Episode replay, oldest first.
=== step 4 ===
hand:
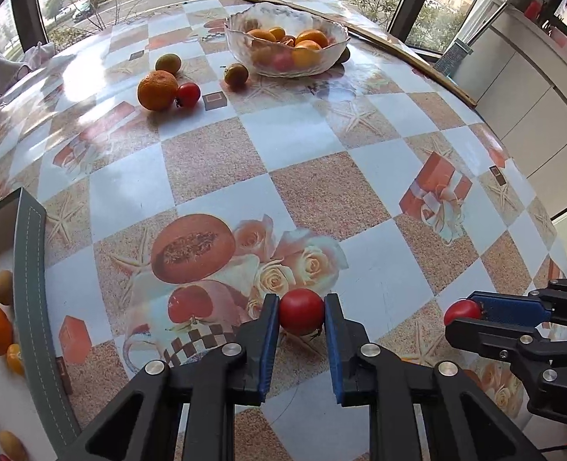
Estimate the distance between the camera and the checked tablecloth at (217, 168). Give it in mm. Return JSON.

{"answer_mm": 168}

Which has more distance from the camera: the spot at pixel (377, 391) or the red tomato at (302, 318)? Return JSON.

{"answer": "red tomato at (302, 318)"}

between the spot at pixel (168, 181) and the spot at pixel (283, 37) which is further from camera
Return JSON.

{"answer": "spot at pixel (283, 37)"}

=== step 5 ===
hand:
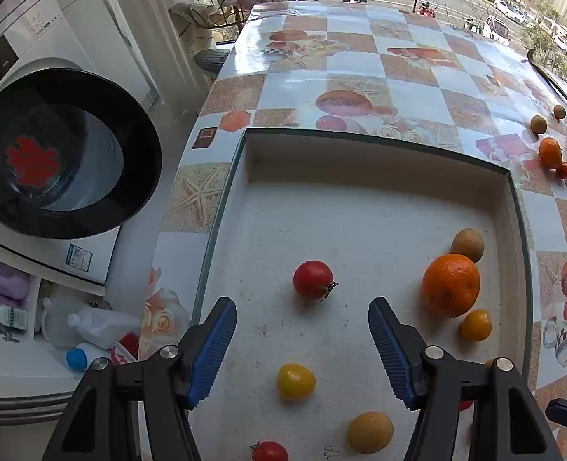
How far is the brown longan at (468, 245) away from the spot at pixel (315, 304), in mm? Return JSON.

{"answer_mm": 108}

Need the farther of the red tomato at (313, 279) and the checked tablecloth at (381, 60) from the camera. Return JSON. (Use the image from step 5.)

{"answer": "checked tablecloth"}

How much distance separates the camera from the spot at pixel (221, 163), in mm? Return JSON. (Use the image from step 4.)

{"answer_mm": 171}

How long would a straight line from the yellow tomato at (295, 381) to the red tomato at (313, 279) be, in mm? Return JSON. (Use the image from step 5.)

{"answer_mm": 59}

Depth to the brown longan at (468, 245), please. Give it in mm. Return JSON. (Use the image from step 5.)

{"answer_mm": 134}

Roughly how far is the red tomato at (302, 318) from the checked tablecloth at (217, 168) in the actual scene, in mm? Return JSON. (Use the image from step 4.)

{"answer_mm": 114}

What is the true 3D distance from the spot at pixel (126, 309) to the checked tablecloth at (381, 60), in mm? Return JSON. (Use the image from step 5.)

{"answer_mm": 953}

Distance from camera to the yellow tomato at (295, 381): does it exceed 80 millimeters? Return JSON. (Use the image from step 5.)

{"answer": true}

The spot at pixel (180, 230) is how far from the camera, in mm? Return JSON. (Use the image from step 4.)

{"answer_mm": 148}

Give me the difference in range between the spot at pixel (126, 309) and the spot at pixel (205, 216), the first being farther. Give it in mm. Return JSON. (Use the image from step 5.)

{"answer_mm": 544}

